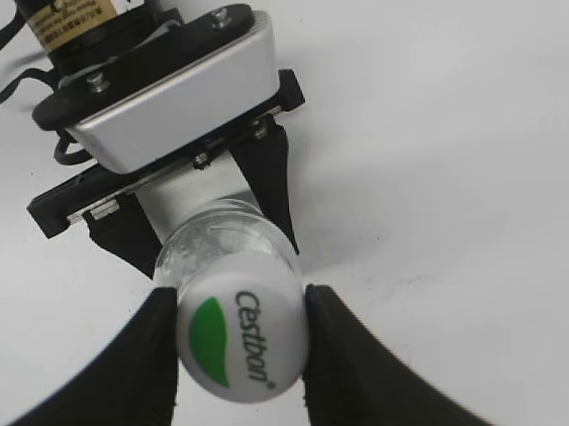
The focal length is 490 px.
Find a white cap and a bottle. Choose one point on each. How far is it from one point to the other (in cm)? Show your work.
White cap: at (242, 338), depth ≈ 10.5 cm
Bottle: at (230, 264), depth ≈ 10.8 cm
Difference across the image ≈ 1.6 cm
Depth difference = 10.8 - 10.5 = 0.3 cm
Distance = √(difference across the image² + depth difference²) = √(1.6² + 0.3²) = 1.6 cm
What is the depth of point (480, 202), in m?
0.30
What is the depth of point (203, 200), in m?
0.30
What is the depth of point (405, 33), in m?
0.29
